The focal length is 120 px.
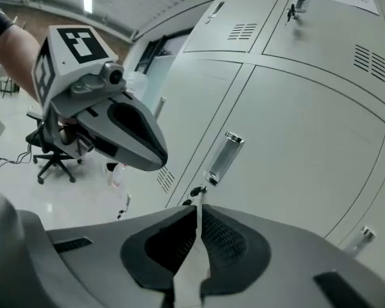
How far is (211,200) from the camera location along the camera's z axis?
0.808ft

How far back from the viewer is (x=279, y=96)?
0.166 meters

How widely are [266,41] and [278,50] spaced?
4.1cm

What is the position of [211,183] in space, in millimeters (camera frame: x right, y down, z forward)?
(39, 64, 251)

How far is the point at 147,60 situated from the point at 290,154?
3807 mm

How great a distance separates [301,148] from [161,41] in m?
3.613

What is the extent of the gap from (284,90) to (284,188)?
0.165m

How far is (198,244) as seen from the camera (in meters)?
0.265

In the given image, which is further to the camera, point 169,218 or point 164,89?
point 164,89

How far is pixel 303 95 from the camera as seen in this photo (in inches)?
5.44

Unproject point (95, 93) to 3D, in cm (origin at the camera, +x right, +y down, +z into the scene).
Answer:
(-11.2, -6.6, 10.7)

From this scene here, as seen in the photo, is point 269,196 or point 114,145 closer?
point 114,145

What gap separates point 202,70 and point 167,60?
2427 millimetres

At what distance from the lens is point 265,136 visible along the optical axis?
0.183m

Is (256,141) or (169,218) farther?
(256,141)

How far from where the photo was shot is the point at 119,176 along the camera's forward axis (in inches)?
51.27

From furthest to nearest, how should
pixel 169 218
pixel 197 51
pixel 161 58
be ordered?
1. pixel 161 58
2. pixel 197 51
3. pixel 169 218

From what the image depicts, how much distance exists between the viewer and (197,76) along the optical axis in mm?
293

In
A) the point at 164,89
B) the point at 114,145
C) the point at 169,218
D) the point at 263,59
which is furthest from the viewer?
the point at 164,89

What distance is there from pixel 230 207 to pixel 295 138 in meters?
0.170

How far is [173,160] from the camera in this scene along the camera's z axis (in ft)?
1.103

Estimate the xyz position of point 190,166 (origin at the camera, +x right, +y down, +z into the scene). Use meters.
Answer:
(-0.005, 0.031, 0.291)

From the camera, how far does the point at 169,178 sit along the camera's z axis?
0.342 m
